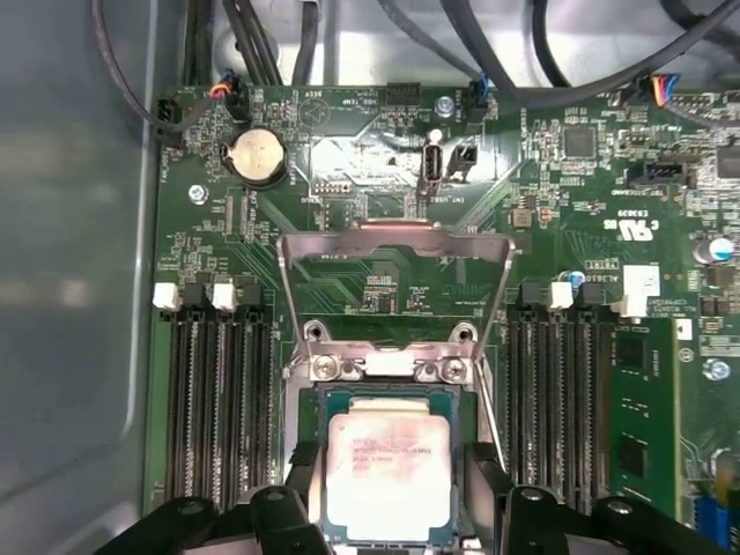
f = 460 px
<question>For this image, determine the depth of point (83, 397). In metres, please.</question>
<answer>Maybe 0.139 m.</answer>
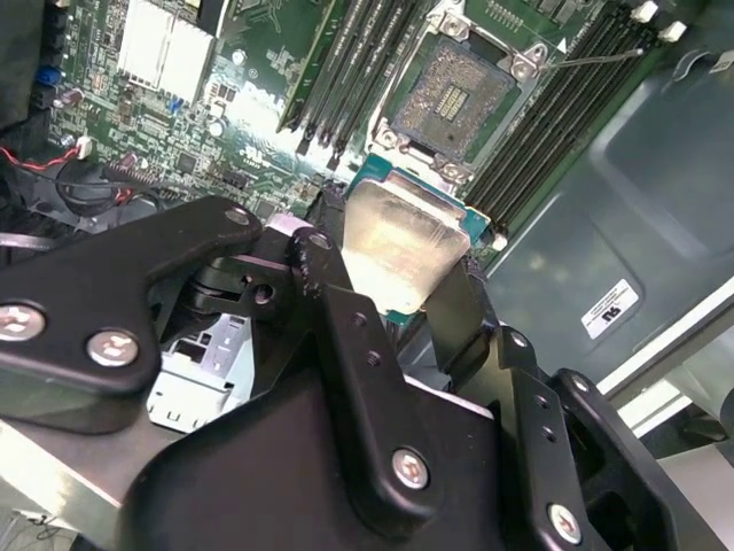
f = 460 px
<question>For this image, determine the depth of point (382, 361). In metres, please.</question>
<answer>Maybe 0.079 m.</answer>
